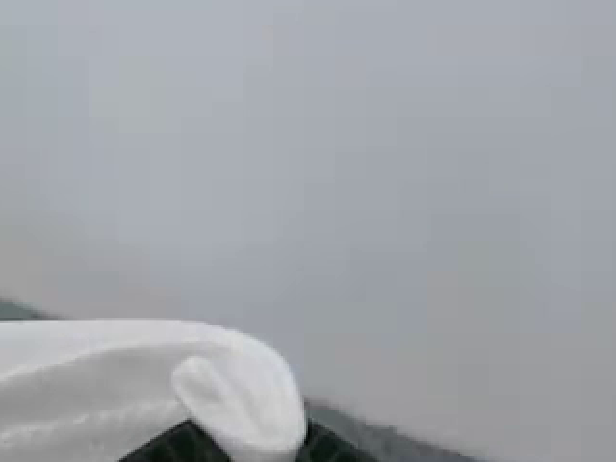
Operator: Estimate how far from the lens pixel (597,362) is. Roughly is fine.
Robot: about 52 cm
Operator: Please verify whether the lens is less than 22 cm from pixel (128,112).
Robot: no
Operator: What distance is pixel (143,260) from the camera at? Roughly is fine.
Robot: about 51 cm
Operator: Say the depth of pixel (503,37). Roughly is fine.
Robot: about 42 cm
